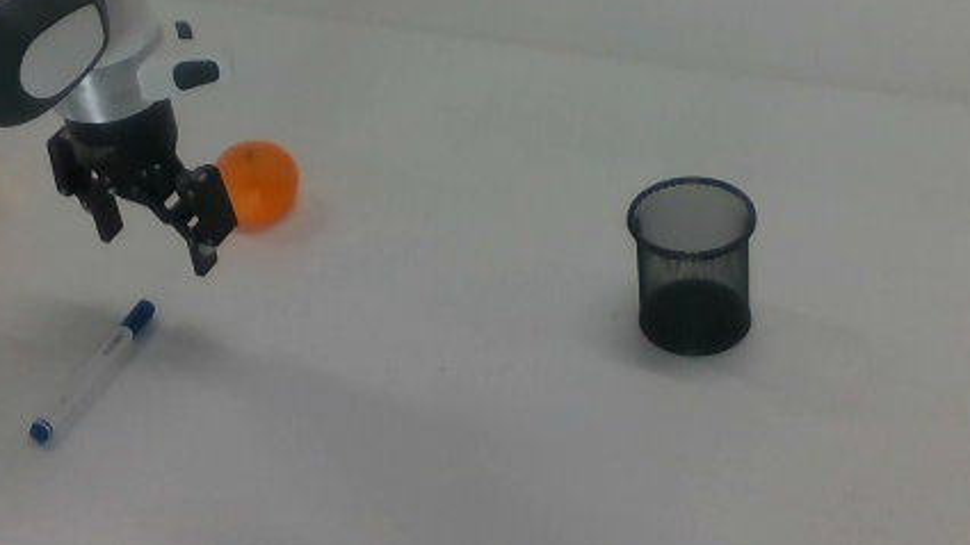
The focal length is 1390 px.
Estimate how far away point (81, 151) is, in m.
0.98
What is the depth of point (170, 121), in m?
1.00
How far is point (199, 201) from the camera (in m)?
0.99
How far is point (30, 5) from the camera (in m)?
0.82
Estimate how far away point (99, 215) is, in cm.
107.8
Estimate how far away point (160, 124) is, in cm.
98.1
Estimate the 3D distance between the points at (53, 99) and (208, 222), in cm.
19.6
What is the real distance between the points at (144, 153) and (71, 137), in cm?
5.3
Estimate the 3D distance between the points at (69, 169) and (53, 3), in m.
0.26
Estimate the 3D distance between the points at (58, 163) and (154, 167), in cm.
10.0
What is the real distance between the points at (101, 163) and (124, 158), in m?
0.02
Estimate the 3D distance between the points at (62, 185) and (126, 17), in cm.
21.6
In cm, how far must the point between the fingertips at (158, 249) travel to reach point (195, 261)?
5.2
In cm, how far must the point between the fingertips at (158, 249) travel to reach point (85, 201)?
6.8
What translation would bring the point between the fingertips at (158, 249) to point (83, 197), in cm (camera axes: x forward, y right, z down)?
-1.9, -5.4, -4.2
